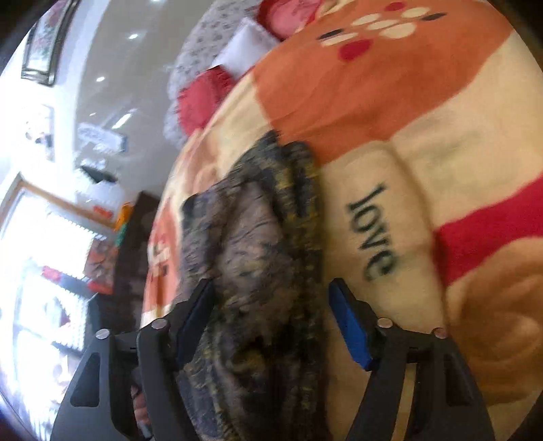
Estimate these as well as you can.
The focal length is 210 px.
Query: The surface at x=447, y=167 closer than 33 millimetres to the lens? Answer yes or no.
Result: No.
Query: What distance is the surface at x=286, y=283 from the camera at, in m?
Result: 0.098 metres.
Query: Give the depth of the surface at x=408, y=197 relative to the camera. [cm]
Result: 9.5 centimetres.
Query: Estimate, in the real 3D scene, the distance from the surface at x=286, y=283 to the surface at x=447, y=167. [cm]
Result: 10.8 centimetres.
